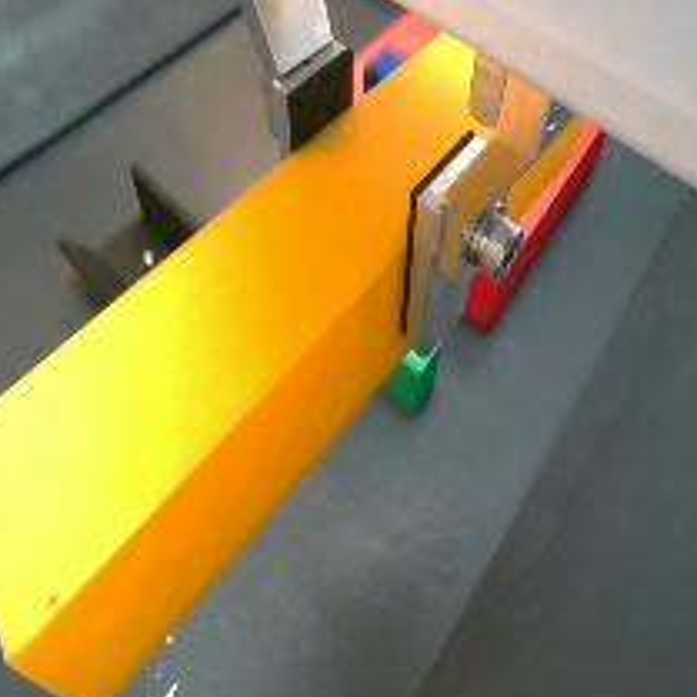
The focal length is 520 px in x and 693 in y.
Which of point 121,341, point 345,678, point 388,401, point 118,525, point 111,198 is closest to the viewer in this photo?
point 118,525

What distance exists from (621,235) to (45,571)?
531 mm

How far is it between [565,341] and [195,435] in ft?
1.322

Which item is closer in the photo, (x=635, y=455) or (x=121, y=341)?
(x=121, y=341)

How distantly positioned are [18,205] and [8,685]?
1.168 ft

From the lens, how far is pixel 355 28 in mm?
662

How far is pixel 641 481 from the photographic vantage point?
315mm

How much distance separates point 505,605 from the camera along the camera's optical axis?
0.314 metres

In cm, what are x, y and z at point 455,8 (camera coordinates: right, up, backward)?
(1.5, 3.7, -7.6)

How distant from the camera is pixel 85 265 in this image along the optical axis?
0.431m

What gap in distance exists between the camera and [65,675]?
0.098 meters

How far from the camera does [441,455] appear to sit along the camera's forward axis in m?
0.394

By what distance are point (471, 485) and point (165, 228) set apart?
31.2 cm

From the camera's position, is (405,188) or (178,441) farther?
(405,188)

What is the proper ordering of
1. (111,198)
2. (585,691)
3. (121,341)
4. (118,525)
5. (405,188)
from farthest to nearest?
(111,198) → (585,691) → (405,188) → (121,341) → (118,525)

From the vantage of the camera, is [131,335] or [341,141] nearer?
[131,335]

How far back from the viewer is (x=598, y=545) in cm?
30.2

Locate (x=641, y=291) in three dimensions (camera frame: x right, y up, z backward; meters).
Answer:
(0.258, 0.037, -0.458)

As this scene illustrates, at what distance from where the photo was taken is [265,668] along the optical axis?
32.4 centimetres

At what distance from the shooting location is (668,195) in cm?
53.0

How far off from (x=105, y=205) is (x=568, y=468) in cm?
45.4

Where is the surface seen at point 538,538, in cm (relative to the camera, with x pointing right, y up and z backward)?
(12.3, -9.3, -33.4)

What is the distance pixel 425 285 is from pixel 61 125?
0.566 meters
